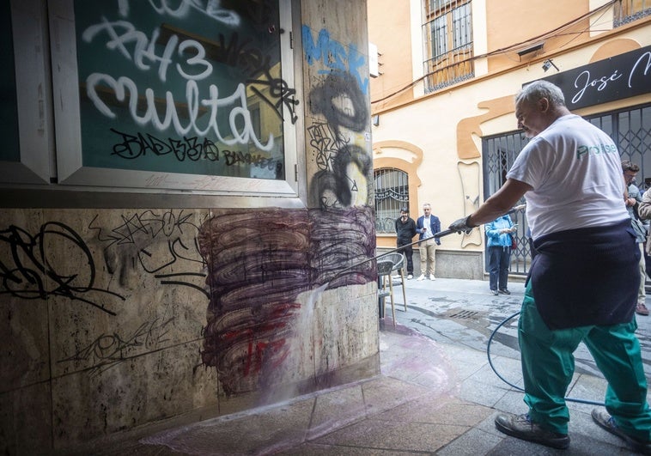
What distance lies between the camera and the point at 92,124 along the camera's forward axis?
84.2 inches

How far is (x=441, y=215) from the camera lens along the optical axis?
957 cm

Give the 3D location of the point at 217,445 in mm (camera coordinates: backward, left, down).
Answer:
(-2291, 645, 1301)

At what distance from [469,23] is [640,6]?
11.0 ft

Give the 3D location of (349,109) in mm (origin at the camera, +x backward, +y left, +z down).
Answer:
(-3240, -207, -1004)

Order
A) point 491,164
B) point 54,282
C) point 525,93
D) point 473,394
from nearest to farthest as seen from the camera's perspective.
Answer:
point 54,282, point 525,93, point 473,394, point 491,164

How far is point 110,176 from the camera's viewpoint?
85.7 inches

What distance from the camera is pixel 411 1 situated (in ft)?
33.1

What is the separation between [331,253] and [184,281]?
117 centimetres

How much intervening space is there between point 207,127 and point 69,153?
2.67 ft

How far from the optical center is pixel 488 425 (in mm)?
2471

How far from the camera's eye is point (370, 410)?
2725 mm

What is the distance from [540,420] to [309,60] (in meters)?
2.90

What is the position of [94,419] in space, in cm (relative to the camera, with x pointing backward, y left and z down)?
(-211, 127, 106)

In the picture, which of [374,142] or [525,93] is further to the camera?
[374,142]

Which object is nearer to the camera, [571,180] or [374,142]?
[571,180]

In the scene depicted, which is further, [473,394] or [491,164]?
[491,164]

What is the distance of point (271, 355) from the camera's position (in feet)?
9.13

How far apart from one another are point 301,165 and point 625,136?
7030 millimetres

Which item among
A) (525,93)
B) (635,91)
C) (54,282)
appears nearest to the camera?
(54,282)

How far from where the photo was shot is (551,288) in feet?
6.99

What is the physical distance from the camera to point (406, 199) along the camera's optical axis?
34.6ft

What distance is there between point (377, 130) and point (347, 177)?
851 cm
